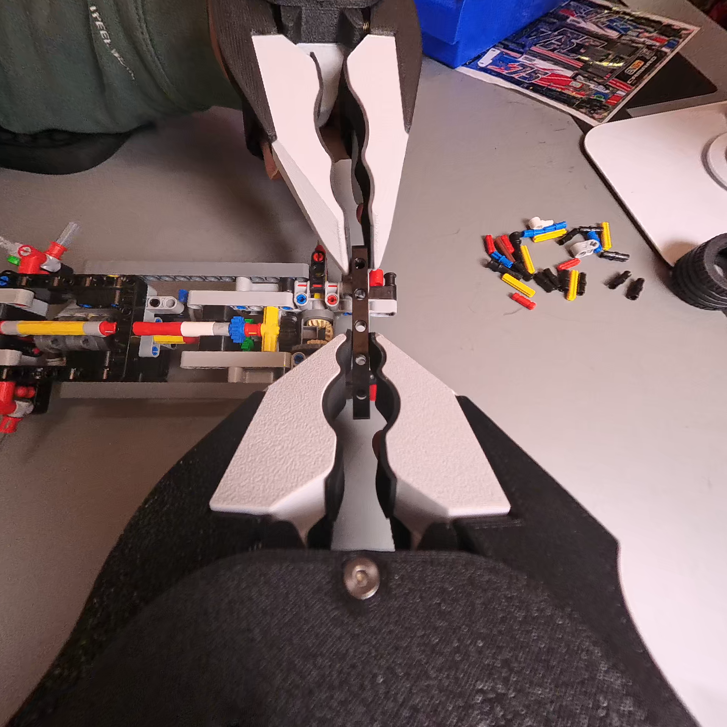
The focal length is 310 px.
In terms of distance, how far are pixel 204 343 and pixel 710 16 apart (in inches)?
84.65

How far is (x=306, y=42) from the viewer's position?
145 mm

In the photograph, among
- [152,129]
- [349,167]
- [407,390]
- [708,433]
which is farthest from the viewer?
[152,129]

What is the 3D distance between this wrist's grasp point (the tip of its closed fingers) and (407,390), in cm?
6.2

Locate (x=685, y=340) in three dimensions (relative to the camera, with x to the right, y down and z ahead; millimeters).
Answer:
(199, -14, 188)

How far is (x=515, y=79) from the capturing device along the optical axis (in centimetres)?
29.6

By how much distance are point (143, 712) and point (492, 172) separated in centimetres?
32.4

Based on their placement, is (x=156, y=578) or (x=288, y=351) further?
(x=288, y=351)

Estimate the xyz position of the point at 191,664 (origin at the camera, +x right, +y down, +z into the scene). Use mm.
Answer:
(-23, 40, 41)

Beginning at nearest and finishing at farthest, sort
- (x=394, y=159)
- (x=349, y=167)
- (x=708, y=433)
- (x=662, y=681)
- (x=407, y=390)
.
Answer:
(x=662, y=681)
(x=407, y=390)
(x=394, y=159)
(x=708, y=433)
(x=349, y=167)

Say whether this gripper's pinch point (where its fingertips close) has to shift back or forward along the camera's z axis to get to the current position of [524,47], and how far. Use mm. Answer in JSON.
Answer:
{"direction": "forward", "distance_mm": 165}

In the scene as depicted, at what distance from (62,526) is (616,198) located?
427 mm

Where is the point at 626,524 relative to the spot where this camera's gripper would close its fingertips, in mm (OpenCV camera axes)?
(132, 96, 1)

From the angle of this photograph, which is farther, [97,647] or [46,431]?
[46,431]

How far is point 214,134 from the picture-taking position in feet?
0.961

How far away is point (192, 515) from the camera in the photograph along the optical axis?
0.062 metres

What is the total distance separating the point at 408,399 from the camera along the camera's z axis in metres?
0.093

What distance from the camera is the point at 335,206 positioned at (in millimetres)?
143

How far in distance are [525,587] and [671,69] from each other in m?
0.478

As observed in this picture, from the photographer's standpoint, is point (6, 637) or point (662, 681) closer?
point (662, 681)

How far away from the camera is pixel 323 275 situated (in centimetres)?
16.3

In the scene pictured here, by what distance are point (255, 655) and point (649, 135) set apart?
40.0cm

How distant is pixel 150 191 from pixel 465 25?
316 mm

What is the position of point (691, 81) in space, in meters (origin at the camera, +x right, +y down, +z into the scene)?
(0.302, -0.259, 0.281)

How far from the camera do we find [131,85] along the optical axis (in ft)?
0.752

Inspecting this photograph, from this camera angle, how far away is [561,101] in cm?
27.9

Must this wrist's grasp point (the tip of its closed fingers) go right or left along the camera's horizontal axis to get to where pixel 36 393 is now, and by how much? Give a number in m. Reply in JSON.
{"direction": "left", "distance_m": 0.173}
